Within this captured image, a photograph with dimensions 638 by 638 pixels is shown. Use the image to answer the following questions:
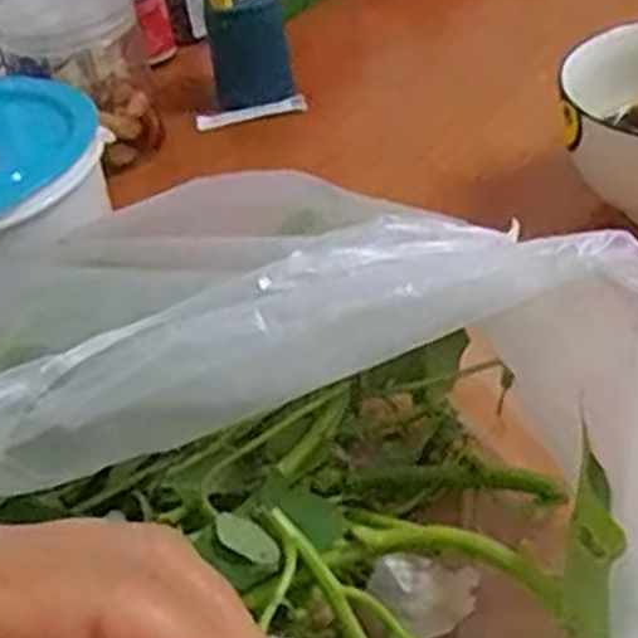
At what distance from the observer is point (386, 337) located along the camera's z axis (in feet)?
1.034

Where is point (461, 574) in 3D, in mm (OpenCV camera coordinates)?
(49, 88, 342)

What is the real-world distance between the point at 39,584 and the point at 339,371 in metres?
0.146

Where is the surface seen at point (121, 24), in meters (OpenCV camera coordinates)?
(-0.130, -0.194, 0.635)

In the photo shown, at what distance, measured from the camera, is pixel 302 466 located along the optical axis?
14.42 inches

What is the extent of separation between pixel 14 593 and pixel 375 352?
6.19 inches

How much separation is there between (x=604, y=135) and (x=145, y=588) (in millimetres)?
365

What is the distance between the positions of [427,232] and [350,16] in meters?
0.562

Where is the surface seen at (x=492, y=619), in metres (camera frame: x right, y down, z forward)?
(0.059, 0.102, 0.336)

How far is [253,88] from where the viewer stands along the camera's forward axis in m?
0.703

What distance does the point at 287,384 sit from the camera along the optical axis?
12.33 inches

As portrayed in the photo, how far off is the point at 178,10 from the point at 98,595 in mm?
680

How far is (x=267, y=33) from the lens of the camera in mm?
684

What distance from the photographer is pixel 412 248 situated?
0.334 m

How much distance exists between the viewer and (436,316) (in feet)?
1.032

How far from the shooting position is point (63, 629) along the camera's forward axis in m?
0.185

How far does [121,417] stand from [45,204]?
22.5 cm

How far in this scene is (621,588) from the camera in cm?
28.4
